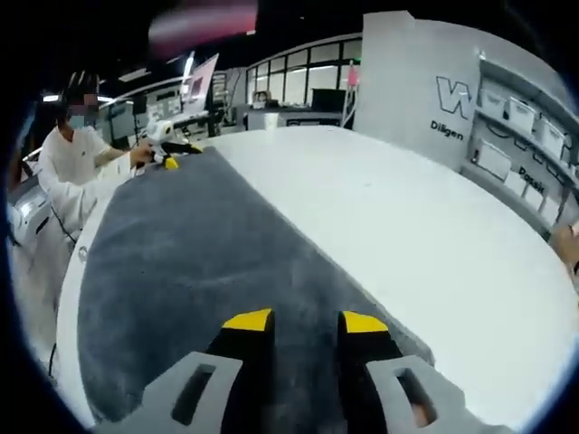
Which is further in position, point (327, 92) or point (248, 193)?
point (327, 92)

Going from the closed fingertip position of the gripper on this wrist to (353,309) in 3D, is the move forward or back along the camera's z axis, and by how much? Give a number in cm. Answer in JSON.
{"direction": "forward", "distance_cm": 2.6}

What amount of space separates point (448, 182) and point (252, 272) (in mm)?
632

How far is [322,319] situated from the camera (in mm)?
146

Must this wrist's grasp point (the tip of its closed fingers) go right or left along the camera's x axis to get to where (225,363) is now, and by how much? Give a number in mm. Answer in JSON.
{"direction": "left", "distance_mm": 41}

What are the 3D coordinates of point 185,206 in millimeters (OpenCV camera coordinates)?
(-190, -31, 274)

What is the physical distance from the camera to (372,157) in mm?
550

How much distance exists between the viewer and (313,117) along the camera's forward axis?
2.340m

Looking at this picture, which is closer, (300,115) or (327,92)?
(300,115)

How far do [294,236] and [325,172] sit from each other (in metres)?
0.232

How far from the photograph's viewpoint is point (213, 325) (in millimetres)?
133

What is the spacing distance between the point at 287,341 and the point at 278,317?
0.074 ft

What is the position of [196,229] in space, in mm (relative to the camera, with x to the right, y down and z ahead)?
(-139, 5, 231)

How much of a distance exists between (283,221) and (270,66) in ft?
21.354

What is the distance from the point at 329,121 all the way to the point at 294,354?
9.593 feet

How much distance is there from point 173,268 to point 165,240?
0.056 meters

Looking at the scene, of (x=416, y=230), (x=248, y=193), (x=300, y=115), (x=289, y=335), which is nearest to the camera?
(x=289, y=335)

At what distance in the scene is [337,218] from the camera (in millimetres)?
270

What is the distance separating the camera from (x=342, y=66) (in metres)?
2.778

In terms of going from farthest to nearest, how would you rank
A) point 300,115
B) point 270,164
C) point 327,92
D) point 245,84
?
point 245,84
point 327,92
point 300,115
point 270,164

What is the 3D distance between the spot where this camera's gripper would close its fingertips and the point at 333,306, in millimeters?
38

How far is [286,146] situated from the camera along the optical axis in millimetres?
585

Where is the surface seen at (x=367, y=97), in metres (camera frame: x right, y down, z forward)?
(0.975, -1.850, 2.188)

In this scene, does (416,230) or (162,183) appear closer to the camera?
(416,230)

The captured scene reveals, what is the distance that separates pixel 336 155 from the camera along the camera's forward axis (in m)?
0.531

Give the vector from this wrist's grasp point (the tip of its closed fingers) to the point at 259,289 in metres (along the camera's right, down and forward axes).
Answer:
(-0.049, 0.004, 0.040)

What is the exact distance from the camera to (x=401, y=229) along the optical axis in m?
0.258
